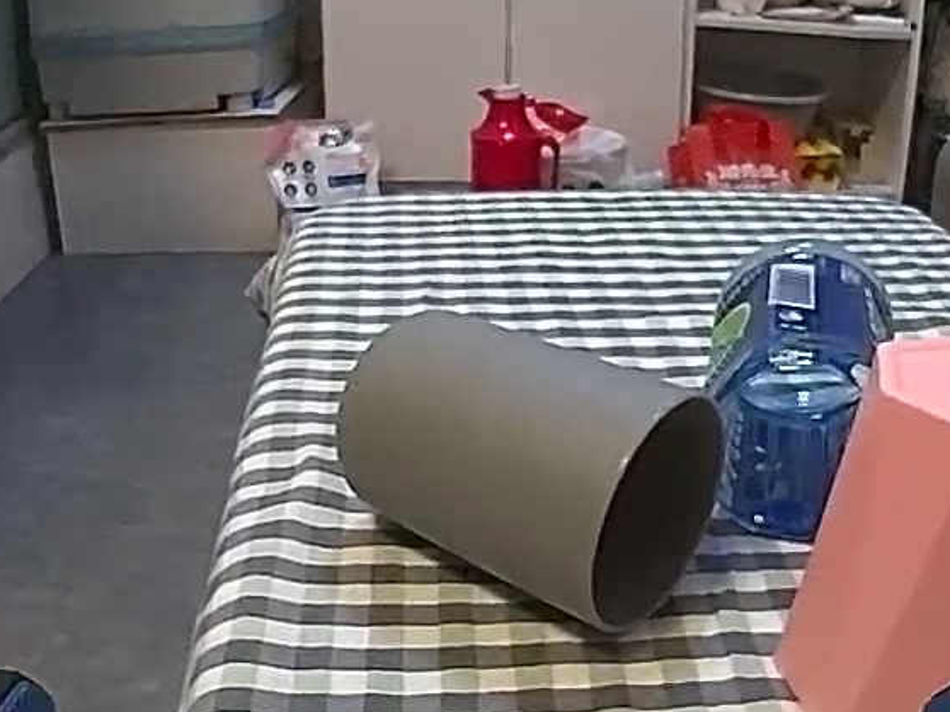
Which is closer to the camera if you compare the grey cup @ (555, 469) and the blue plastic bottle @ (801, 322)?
The grey cup.
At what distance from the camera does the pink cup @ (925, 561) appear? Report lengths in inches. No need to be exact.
9 in.
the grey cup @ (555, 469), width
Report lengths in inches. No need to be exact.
3 in.
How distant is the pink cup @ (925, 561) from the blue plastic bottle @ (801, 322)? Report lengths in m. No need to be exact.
0.12 m.
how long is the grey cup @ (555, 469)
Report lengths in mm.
116 mm.
